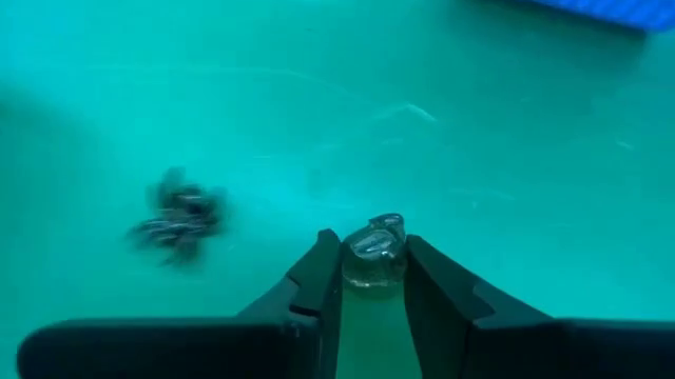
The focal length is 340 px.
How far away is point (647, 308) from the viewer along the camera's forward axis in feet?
0.32

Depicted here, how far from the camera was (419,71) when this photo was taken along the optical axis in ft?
0.42

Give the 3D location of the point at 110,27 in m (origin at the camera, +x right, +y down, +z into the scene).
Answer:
(-0.099, -0.069, 0.143)

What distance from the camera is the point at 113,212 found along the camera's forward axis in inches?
4.61

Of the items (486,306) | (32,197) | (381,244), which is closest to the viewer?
(486,306)

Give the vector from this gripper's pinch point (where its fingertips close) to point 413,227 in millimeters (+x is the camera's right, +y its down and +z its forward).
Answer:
(12, -7, 1)

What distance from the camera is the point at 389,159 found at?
11.8 cm

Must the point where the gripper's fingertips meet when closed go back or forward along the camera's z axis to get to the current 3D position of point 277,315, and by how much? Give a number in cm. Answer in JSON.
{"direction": "back", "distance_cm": 5.1}

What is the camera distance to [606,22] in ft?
0.43

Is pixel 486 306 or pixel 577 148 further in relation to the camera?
pixel 577 148

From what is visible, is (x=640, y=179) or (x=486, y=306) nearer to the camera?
(x=486, y=306)

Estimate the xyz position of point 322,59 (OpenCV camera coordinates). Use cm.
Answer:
(-0.8, -5.1, 13.2)

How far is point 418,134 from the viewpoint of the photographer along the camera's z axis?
0.12m

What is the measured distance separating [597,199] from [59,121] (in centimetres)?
19.5

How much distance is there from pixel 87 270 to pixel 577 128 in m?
0.17

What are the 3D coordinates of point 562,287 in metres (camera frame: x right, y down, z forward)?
(0.066, 0.029, 0.102)

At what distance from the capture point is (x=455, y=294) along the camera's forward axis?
67 millimetres

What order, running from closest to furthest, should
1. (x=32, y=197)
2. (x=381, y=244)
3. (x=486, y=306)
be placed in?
(x=486, y=306) → (x=381, y=244) → (x=32, y=197)

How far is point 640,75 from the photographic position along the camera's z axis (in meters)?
0.12

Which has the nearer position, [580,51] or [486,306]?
[486,306]

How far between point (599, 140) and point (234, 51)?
0.14m

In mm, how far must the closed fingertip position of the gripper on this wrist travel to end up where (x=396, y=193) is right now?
20

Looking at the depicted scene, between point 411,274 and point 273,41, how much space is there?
10.4 cm

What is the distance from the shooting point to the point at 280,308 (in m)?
0.06

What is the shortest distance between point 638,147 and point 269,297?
12.9 centimetres

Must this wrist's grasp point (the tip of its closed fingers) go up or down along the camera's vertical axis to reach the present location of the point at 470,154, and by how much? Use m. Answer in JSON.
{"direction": "up", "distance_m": 0.031}
